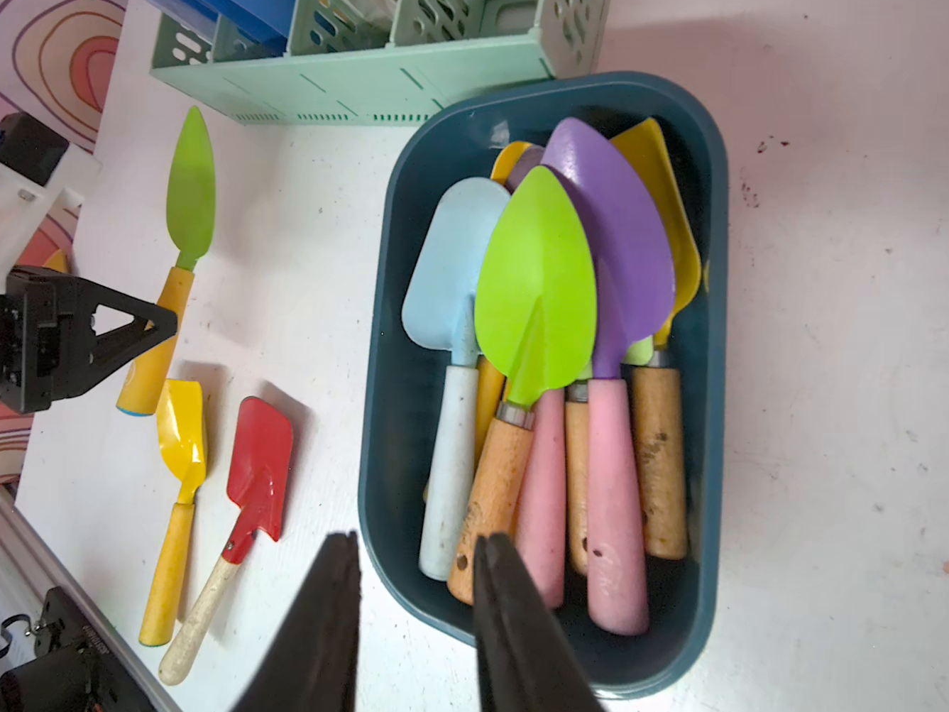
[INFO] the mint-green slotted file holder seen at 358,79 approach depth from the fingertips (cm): 25.3
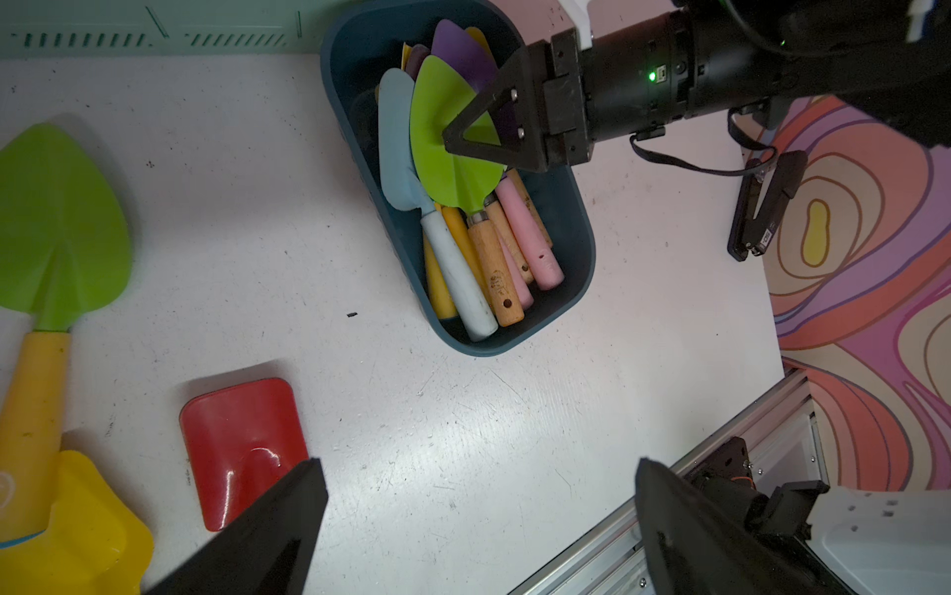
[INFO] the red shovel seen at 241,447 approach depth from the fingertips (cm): 9.5
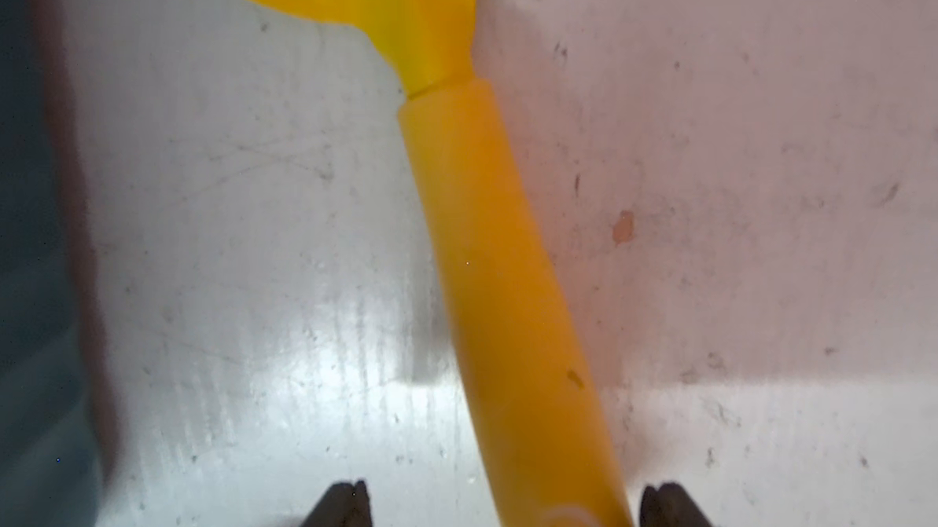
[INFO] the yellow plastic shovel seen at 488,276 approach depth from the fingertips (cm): 1.1
